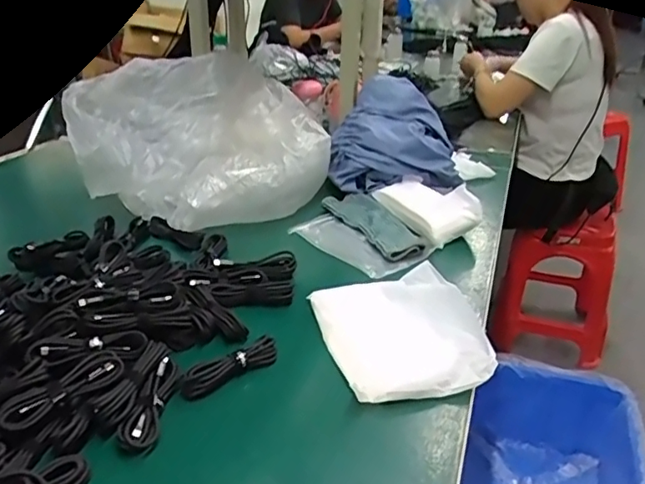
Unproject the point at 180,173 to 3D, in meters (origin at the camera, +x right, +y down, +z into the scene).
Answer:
(-0.241, -0.116, 0.959)

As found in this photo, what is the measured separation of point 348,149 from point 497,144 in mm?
609

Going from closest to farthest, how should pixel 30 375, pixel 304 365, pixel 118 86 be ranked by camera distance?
1. pixel 30 375
2. pixel 304 365
3. pixel 118 86

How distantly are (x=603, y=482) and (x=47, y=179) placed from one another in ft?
7.432

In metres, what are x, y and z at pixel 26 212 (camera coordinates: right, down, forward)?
(-1.270, -0.127, 2.417)

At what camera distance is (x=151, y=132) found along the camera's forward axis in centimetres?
99.2

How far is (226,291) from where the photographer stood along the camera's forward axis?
0.715 metres

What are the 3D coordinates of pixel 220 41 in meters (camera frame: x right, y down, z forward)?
(-0.228, -0.449, 1.262)

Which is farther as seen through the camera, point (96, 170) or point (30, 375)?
point (96, 170)

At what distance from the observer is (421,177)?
3.198 feet

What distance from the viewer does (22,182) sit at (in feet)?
7.725

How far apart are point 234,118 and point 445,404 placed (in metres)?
0.626

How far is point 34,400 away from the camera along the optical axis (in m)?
0.512

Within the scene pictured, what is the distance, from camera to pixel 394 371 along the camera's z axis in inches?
23.09

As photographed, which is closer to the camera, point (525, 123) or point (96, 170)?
point (96, 170)

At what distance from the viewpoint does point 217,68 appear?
103.1cm

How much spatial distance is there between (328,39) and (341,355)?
1.773 metres

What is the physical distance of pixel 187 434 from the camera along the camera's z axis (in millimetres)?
518

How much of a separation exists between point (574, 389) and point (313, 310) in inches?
36.91

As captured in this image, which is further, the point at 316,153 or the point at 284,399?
the point at 316,153

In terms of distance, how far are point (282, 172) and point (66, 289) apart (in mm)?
348

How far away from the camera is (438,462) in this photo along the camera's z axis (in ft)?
1.639

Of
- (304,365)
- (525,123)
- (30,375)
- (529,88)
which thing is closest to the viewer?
(30,375)
